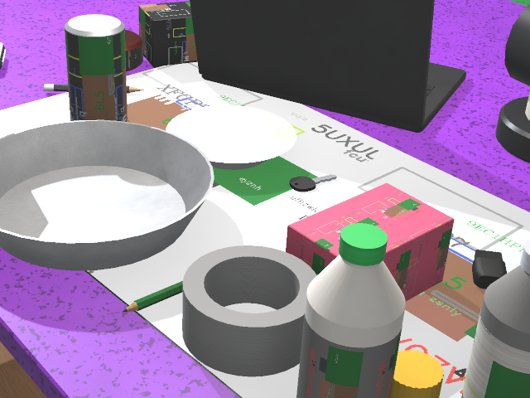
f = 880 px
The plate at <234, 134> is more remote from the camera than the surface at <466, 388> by 386 mm.
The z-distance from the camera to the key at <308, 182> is 930 mm.
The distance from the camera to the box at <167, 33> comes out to 1179 mm.
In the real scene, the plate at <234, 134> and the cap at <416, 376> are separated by 453 mm, point to point.
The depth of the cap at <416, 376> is 641 mm.
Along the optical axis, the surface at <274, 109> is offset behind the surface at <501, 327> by 513 mm.
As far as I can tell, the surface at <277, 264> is 722 mm from the camera.
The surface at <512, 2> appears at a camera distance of 1543 mm.
